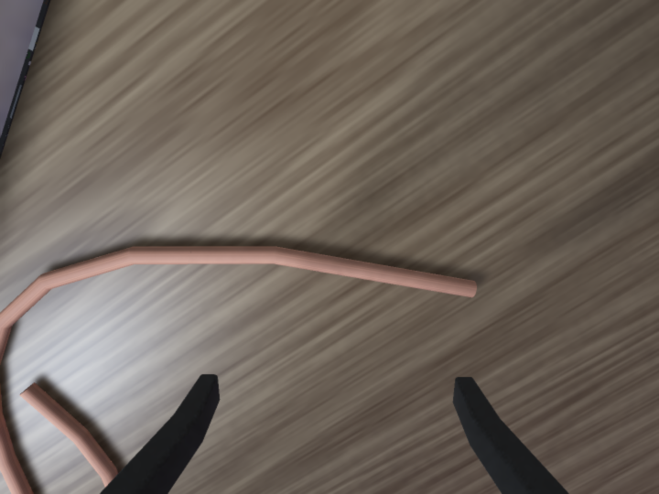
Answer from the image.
[INFO] horizontal and vertical TCP correction for the spot at pixel (253, 52): 3 centimeters to the left, 10 centimeters up
[INFO] the spot at pixel (461, 49) forward offset from the fingertips along the gripper's pointing direction: 6 centimeters
[INFO] lateral and vertical gripper move to the spot at pixel (421, 423): 4 centimeters to the right, 6 centimeters down
[INFO] L/R of the spot at pixel (461, 49) w.r.t. gripper: Right
